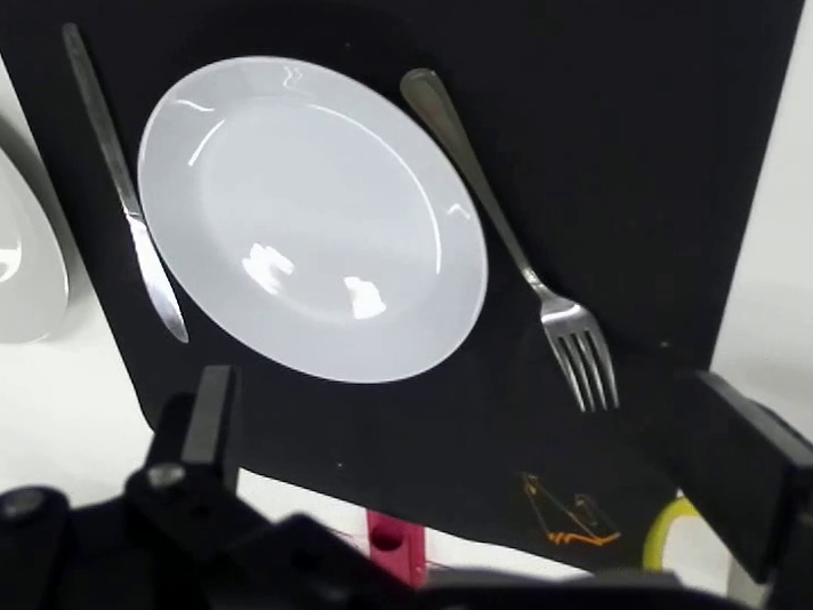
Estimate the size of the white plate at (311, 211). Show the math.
Real span ≈ 19.0 cm
Opposite edges: (157, 106), (468, 333)
Apparent span = √((468 - 157)² + (333 - 106)²) = 385 px
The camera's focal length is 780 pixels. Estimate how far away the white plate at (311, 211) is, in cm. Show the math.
Distance from the camera = focal length × real span / apparent span = 780 × 19.0 / 385 = 38.5 cm
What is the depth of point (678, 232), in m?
0.323
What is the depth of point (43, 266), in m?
0.524
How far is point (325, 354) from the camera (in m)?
0.451
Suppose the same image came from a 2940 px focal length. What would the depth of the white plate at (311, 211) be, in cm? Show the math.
Distance from the camera = focal length × real span / apparent span = 2940 × 19.0 / 385 = 145.1 cm
